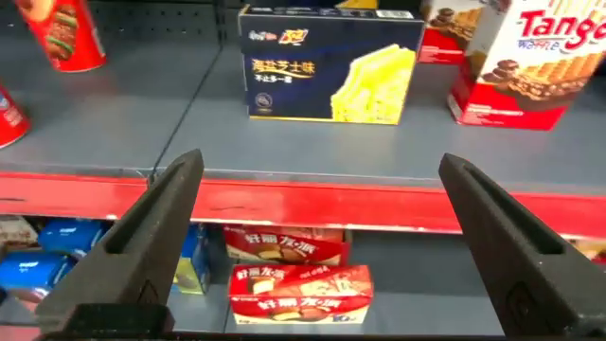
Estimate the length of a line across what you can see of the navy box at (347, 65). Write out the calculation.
Physical size ≈ 16.7 cm
Edge pixels: (243, 61), (413, 68)
Size in the image = √((413 − 243)² + (68 − 61)²) = 170 px
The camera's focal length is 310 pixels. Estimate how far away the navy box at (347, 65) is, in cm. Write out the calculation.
Depth = focal length × physical size / size in the image = 310 × 16.7 / 170 = 30.5 cm
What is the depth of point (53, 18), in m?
0.362
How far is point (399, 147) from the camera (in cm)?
31.1
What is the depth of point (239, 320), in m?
0.578
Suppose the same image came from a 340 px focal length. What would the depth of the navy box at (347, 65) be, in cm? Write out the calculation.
Depth = focal length × physical size / size in the image = 340 × 16.7 / 170 = 33.4 cm
